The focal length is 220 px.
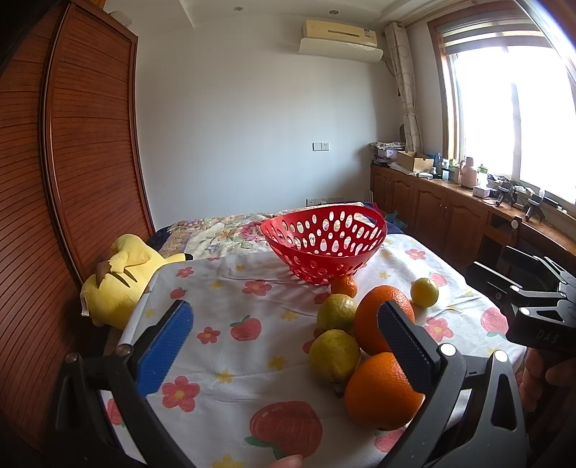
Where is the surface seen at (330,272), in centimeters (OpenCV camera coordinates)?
(7.0, 5.2, 34.3)

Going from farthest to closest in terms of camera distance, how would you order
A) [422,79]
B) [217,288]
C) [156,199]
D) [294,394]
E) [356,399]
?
[156,199] > [422,79] > [217,288] > [294,394] > [356,399]

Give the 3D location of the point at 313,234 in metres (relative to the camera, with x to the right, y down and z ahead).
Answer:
(0.063, -0.012, 0.512)

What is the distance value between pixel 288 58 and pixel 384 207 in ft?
5.95

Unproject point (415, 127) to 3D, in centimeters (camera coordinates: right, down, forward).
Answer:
(126.1, -108.4, 169.1)

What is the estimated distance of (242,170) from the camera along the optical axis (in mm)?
2064

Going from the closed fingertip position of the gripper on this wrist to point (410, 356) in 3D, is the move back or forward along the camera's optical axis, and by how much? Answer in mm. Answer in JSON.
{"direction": "back", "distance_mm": 62}

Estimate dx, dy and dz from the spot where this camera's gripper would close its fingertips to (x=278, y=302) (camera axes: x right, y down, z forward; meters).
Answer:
(-0.012, 0.071, 0.232)

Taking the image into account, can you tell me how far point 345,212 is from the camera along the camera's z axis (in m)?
0.50

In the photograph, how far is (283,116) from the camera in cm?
189.2

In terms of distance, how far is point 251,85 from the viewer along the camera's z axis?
1713 millimetres

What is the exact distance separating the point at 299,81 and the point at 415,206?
1577 mm

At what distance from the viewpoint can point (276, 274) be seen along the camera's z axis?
0.44m

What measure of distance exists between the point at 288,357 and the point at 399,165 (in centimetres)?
201.8

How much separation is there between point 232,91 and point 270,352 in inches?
85.55

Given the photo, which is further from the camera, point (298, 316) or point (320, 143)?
point (320, 143)

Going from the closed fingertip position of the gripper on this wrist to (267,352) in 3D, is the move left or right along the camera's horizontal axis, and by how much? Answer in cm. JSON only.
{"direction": "left", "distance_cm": 2.5}

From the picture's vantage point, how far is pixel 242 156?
2.01 meters

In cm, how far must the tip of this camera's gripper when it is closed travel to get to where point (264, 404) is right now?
16.6

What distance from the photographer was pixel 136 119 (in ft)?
5.32

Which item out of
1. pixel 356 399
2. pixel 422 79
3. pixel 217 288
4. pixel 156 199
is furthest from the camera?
pixel 156 199

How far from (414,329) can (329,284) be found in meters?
0.32

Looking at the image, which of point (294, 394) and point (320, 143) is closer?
point (294, 394)

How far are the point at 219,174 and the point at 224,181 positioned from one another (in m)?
0.09

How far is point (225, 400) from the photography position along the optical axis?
0.20m

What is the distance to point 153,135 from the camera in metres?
1.74

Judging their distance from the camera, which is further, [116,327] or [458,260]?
[458,260]
